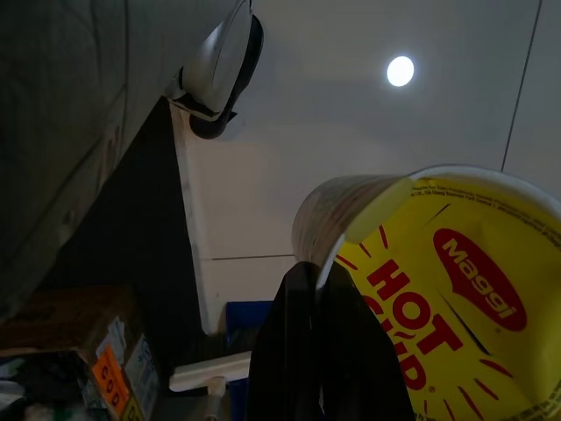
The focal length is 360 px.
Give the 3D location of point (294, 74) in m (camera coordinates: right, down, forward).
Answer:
(0.022, -0.209, 0.561)

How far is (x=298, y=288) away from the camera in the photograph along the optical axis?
0.278ft

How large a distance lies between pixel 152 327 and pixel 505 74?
77.9 cm

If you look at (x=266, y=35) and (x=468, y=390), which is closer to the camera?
(x=468, y=390)

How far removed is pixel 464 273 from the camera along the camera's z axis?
0.132m

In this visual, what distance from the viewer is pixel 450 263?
135 millimetres

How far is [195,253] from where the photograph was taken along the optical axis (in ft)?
2.182

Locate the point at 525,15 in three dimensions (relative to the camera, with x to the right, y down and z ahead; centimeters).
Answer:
(37.2, -29.0, 53.9)

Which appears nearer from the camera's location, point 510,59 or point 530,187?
point 530,187

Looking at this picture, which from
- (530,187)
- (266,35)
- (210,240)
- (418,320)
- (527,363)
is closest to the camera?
(530,187)

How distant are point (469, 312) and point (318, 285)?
0.081 meters

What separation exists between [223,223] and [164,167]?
0.140 m

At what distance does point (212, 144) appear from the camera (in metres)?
0.597

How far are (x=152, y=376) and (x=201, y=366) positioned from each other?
0.410 feet

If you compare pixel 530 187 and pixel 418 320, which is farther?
pixel 418 320

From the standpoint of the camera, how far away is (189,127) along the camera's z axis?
58.7 centimetres

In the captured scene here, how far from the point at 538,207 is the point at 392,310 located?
6.9 cm

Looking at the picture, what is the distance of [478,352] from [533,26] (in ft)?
2.020

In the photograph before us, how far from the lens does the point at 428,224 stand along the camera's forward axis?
13.4cm

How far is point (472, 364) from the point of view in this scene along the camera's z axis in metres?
0.131

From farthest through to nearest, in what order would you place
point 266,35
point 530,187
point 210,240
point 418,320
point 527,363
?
point 210,240, point 266,35, point 418,320, point 527,363, point 530,187

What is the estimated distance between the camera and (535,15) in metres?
0.540

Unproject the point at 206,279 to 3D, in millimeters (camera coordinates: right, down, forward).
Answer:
(-143, 141, 685)
